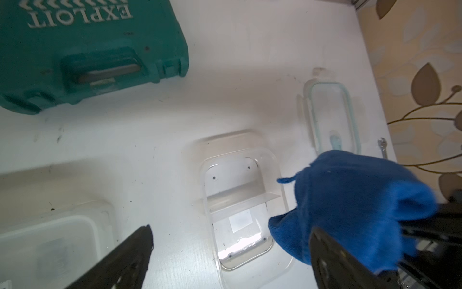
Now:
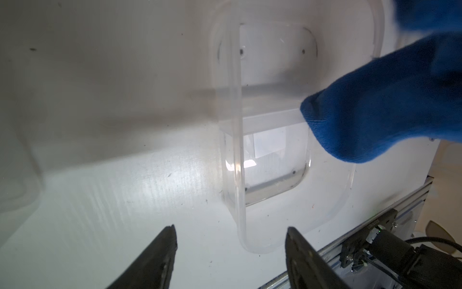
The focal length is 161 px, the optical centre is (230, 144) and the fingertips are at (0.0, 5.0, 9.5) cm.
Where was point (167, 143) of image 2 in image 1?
[180, 231]
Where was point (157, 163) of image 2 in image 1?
[176, 244]
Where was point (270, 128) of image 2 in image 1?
[239, 212]
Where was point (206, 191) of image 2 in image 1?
[204, 259]
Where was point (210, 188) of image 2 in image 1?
[206, 257]
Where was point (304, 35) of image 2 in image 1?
[247, 160]
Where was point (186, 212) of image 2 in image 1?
[193, 276]
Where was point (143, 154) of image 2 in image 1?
[168, 239]
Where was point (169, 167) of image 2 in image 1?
[181, 246]
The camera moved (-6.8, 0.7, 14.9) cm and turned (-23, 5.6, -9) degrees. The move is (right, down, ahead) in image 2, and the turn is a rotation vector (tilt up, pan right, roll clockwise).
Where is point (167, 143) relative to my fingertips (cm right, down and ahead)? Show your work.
Same point in image 1: (180, 231)
Lens distortion: small
Without the rotation = (180, 231) rotated by (23, -5.6, 9) degrees = (161, 152)
Disparity in y = 152 - 143 = 9 px, too small to triangulate
Depth by eye ~ 13.9 cm
Right of the camera = (x - centre x) * depth / focal length = (167 - 230) * 13.9 / 161 = -5.4 cm
Down from the camera = (y - centre y) * depth / focal length = (143 - 144) * 13.9 / 161 = -0.1 cm
From the fingertips = (right, down, depth) - fingertips = (-5.4, -0.1, 13.9) - (0.0, 5.0, 9.5) = (-5.4, -5.1, 4.4) cm
Between the fingers? no
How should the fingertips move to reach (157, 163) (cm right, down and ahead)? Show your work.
Same point in image 1: (176, 244)
Lens distortion: small
Without the rotation = (176, 244) rotated by (23, -5.6, 9) degrees = (158, 162)
Disparity in x = 158 - 157 = 1 px, too small to triangulate
Depth by eye ~ 14.1 cm
Right of the camera = (x - centre x) * depth / focal length = (157 - 230) * 14.1 / 161 = -6.4 cm
Down from the camera = (y - centre y) * depth / focal length = (163 - 144) * 14.1 / 161 = 1.7 cm
From the fingertips = (right, down, depth) - fingertips = (-6.4, 1.7, 14.1) - (0.0, 5.0, 9.5) = (-6.4, -3.3, 4.6) cm
Between the fingers? no
